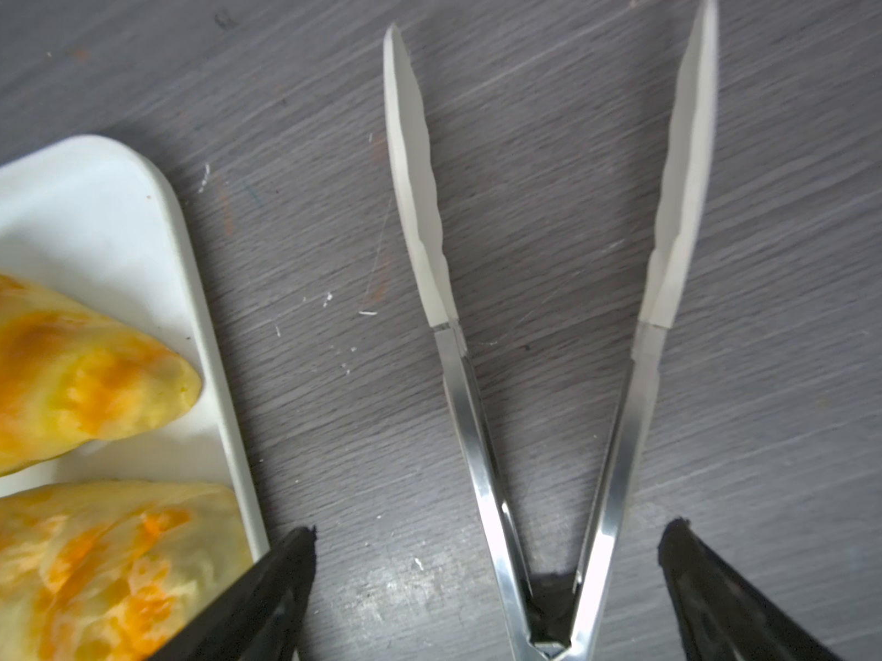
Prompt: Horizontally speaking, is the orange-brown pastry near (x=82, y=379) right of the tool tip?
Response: no

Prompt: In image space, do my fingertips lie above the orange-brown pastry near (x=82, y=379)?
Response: No.

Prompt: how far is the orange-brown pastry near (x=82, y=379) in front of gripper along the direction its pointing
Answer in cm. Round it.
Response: 5 centimetres along the approach axis.

